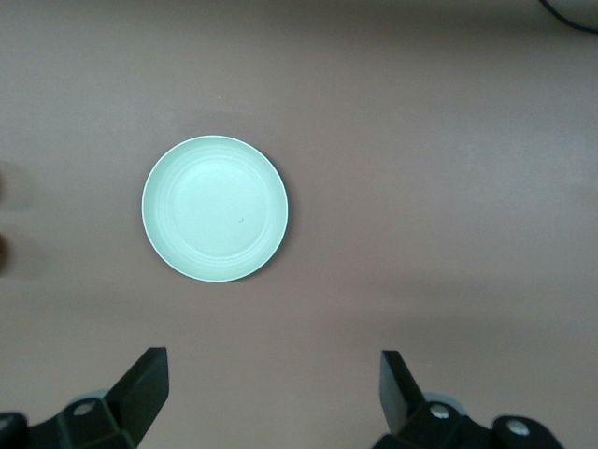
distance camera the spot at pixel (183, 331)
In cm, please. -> 60.0
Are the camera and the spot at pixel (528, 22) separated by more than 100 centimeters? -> nope
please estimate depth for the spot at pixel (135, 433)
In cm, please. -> 12.0
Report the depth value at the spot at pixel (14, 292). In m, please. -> 0.597
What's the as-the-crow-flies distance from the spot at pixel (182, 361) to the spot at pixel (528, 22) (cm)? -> 77.3
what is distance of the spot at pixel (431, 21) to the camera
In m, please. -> 0.554
